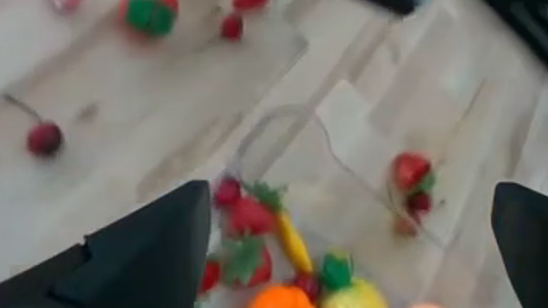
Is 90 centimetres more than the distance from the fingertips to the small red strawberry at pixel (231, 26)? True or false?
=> true
